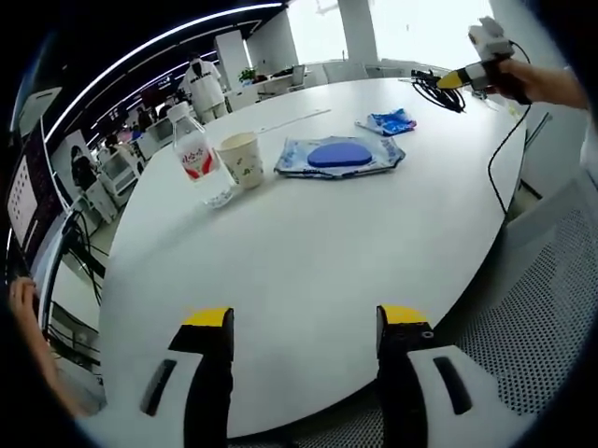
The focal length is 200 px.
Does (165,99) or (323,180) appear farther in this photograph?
(165,99)

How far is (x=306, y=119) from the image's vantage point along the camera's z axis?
0.533 m

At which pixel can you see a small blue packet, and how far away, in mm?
[388,121], 406 mm

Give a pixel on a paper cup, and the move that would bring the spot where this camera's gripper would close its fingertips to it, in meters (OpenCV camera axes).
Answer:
(241, 159), offset (-0.092, -0.144, 0.147)

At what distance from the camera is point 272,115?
0.646 metres

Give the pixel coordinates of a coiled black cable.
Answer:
[437,94]

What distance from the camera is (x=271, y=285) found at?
0.632ft

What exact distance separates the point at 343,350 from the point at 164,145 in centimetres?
290.0

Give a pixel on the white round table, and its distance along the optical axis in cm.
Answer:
(309, 252), 21.2 cm

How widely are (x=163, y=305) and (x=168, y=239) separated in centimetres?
12.6

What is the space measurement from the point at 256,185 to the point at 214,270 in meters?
0.158

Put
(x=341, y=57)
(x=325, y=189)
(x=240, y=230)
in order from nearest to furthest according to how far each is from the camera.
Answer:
(x=240, y=230)
(x=325, y=189)
(x=341, y=57)

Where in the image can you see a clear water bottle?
[197,153]

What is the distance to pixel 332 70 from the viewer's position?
4.609 feet

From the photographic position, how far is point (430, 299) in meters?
0.147

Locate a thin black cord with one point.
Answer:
[501, 149]

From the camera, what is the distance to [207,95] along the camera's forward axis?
6.527 feet

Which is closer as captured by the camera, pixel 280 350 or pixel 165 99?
pixel 280 350

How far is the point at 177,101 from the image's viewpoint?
2.163 meters

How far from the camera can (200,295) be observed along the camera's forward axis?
195mm

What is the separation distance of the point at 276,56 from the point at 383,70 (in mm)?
3977

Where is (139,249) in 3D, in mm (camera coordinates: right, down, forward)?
(-314, 52, 274)

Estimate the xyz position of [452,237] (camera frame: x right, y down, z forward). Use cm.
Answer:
(17.3, 1.8, 18.3)
